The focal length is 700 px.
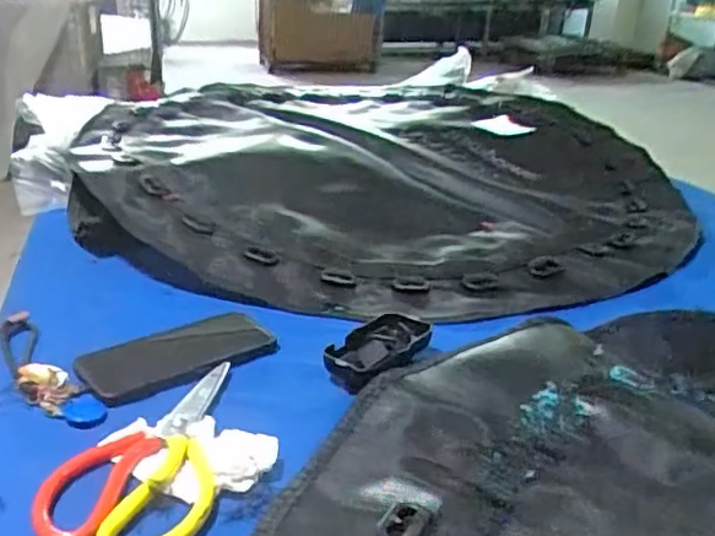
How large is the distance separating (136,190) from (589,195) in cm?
64.6

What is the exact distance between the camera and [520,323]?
2.157ft

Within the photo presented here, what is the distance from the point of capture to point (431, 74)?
1.66 metres

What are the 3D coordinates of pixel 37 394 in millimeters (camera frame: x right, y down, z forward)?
(-252, 99, 536)

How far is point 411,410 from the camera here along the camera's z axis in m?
0.52

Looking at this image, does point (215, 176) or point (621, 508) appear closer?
point (621, 508)

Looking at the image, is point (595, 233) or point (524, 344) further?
point (595, 233)

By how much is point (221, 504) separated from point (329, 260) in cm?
38.3

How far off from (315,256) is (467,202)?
28.5 centimetres

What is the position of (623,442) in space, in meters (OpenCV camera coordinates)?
(0.178, 0.117, 0.485)

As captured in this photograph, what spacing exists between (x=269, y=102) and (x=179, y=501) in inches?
39.21

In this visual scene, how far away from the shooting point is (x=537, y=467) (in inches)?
18.46

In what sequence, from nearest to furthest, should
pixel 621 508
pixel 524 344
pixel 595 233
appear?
pixel 621 508 → pixel 524 344 → pixel 595 233

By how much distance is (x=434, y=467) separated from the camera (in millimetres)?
469

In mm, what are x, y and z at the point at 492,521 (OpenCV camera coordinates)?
(81, 153, 429)

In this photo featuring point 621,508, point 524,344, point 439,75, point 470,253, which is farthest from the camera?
point 439,75

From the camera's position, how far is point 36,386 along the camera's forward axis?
1.779 feet

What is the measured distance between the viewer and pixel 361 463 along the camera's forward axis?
0.48 meters

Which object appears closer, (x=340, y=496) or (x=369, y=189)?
(x=340, y=496)

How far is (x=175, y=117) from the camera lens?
118.1 centimetres

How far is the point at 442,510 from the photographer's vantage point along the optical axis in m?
0.44

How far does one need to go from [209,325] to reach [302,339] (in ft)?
0.29

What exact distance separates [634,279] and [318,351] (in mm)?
410
